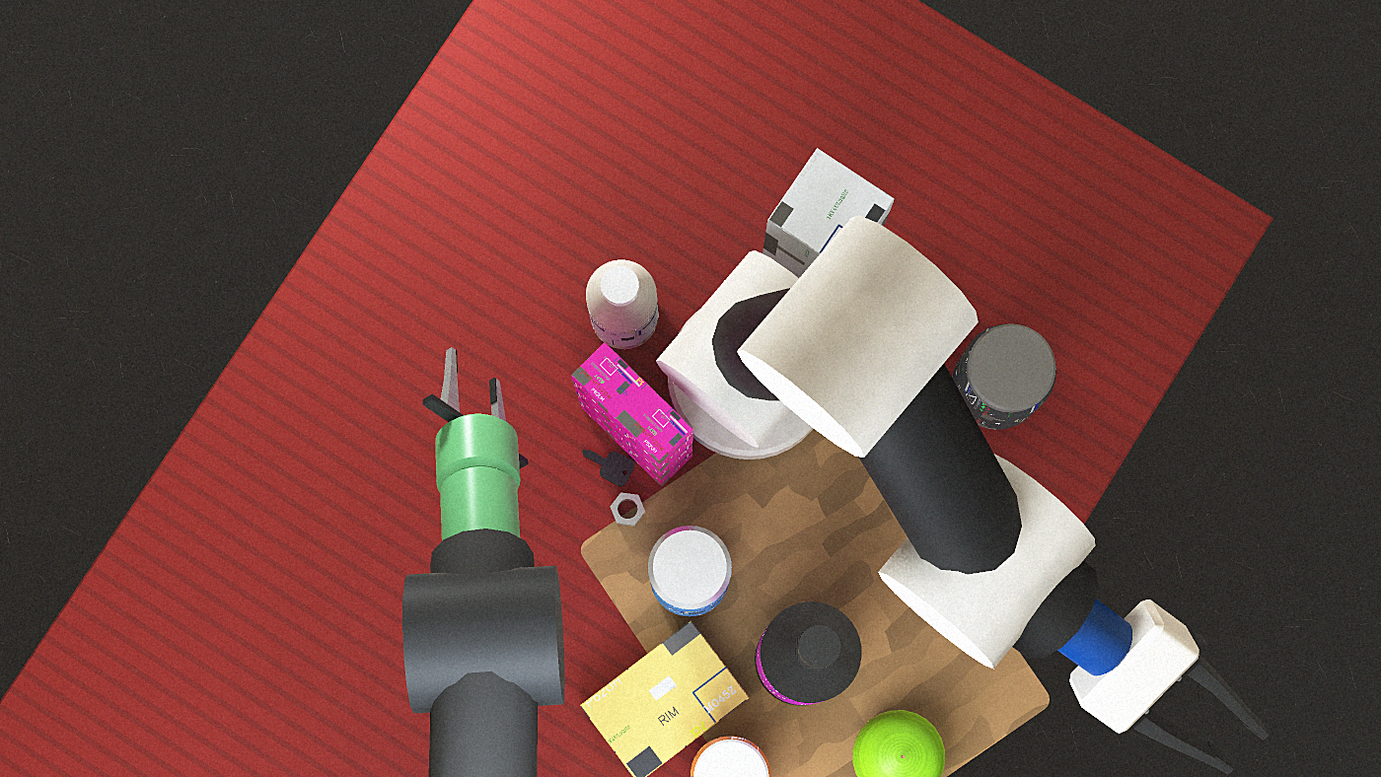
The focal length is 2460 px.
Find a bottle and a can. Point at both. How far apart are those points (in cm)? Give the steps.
Bottle: pixel (622, 304), depth ≈ 194.3 cm
Can: pixel (690, 570), depth ≈ 193.1 cm
Difference in the image plane ≈ 21.6 cm
Depth difference = 194.3 − 193.1 = 1.2 cm
Total distance = √(difference in the image plane² + depth difference²) = √(21.6² + 1.2²) = 21.6 cm
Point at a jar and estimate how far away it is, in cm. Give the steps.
Position in the image: (1005, 375)
Edge pixels: (983, 330), (1030, 415)
Apparent size = √((1030 − 983)² + (415 − 330)²) = 97 px
Real size ≈ 7.7 cm
Depth = focal length × real size ÷ apparent size = 2460 × 7.7 ÷ 97 = 195.3 cm
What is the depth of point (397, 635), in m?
2.045
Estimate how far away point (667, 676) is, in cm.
199.5
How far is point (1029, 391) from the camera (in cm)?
196.9
